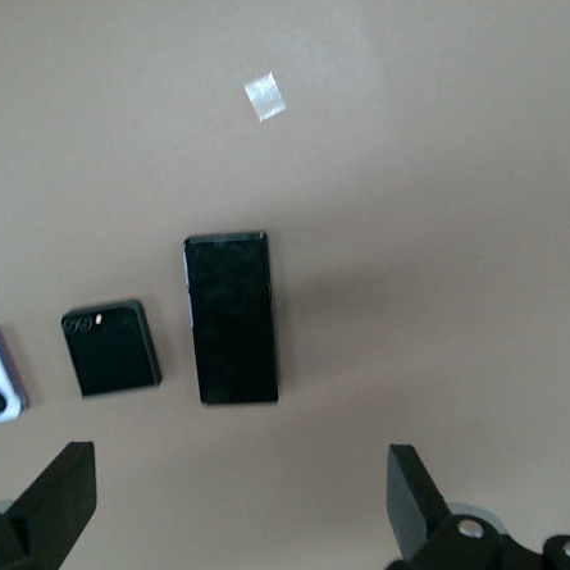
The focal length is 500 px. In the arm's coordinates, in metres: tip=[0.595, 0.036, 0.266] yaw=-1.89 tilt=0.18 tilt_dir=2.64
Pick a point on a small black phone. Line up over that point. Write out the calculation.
Small black phone: at (228, 263)
Going straight down, the gripper lands at: (273, 255)
Error right in the picture ≈ -0.037 m
Error up in the picture ≈ -0.003 m
Picture right, in the arm's axes = (cos(yaw), sin(yaw)) = (cos(-1.89), sin(-1.89)) = (-0.314, -0.949)
Picture up, in the arm's axes = (-sin(yaw), cos(yaw)) = (0.949, -0.314)
Move = error right × picture right + error up × picture up = -0.037 × (-0.314, -0.949) + (-0.003) × (0.949, -0.314) = (0.009, 0.036) m
New position = tip + move = (0.595, 0.036) + (0.009, 0.036) = (0.604, 0.072) m
Length of the move = √(0.009² + 0.036²) = 0.037 m
Lined up before the move (within 0.02 m)? 0.037 ≥ 0.02, so no
